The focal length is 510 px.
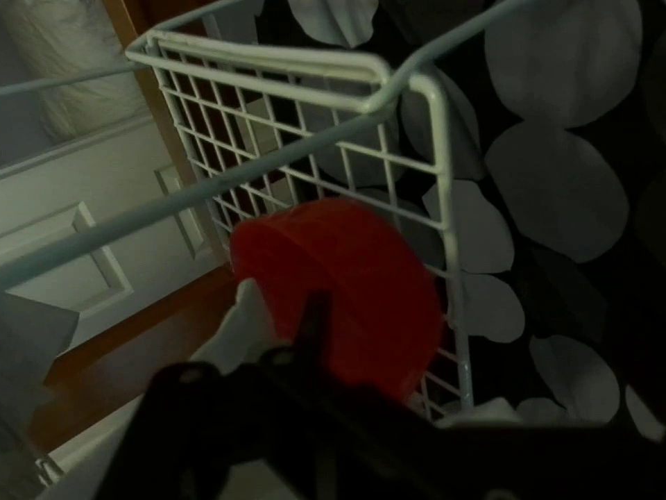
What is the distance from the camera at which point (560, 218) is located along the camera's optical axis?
1.094ft

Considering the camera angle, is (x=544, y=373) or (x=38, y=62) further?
(x=38, y=62)

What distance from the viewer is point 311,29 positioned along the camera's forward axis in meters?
0.422

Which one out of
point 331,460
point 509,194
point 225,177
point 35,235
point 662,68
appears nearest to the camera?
point 331,460

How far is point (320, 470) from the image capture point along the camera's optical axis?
0.097m

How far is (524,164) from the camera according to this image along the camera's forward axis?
1.106 feet

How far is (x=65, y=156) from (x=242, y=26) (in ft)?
3.077

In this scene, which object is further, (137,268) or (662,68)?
(137,268)

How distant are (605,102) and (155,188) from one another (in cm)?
123.9

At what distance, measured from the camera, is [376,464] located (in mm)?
81

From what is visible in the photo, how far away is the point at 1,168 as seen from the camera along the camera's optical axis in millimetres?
1209

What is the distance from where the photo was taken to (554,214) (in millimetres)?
336

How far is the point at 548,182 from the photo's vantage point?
0.328m

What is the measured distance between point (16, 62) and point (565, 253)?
1694 mm

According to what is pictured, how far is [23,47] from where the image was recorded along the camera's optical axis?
4.830 ft

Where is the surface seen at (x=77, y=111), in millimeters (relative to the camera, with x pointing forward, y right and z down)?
(1480, -709, -386)

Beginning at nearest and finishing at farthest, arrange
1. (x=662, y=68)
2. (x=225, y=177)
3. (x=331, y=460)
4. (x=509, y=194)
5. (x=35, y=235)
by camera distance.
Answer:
1. (x=331, y=460)
2. (x=225, y=177)
3. (x=662, y=68)
4. (x=509, y=194)
5. (x=35, y=235)

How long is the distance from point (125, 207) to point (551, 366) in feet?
3.848

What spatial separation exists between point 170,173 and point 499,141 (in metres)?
1.162

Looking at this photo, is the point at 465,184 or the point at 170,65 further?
the point at 465,184

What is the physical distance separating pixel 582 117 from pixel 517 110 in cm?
4.3

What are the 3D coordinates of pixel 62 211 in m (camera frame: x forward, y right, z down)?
(1.265, -0.640, -0.092)

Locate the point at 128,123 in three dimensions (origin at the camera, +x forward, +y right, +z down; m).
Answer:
(1.335, -0.515, -0.321)
